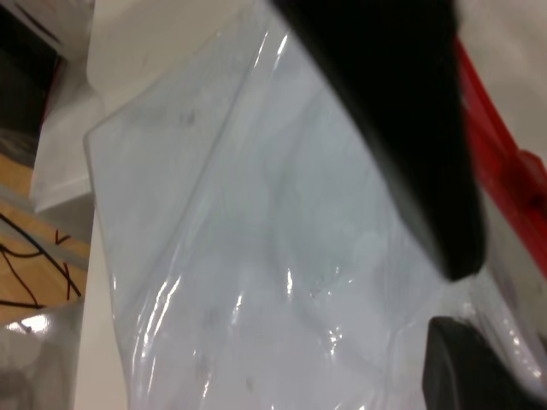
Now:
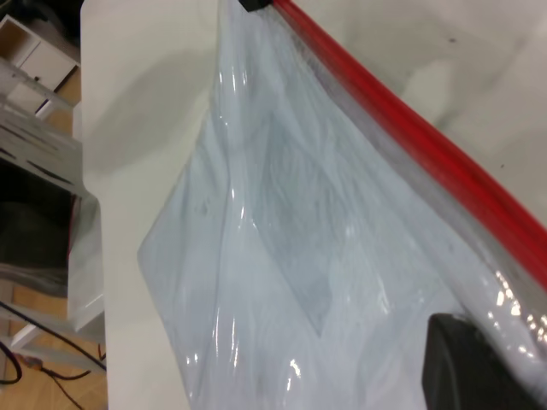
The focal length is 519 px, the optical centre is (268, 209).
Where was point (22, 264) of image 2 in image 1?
out of view
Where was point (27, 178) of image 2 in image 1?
[11, 24]
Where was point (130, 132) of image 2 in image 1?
[165, 30]
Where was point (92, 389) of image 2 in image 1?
[41, 267]
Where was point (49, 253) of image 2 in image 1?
[21, 115]
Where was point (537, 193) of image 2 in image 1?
out of view
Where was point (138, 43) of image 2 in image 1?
out of view
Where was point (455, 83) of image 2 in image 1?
out of view
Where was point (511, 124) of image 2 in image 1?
out of view
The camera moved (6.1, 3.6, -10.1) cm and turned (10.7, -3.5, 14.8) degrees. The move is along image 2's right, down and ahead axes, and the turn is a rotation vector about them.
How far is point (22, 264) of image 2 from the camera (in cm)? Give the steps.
Match in image 1: out of view, so can't triangulate
Estimated depth ≈ 120.7 cm
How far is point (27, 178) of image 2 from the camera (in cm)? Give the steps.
Match in image 1: (11, 24)
Lens distortion: small
Corrected for the turn = (11, 24) rotated by (-10.7, 3.5, -14.8) degrees = (33, 192)
Parallax in y = 192 - 178 = 14 px
Pixels from centre = 192 - 209 = -17 px
Depth = (focal length · move down - pixels from centre · move ahead) / parallax = (519 · 3.6 - (-17) · (-10.1)) / 14 = (1868.4 - 171.7) / 14 = 1696.7 / 14 = 121.2 cm
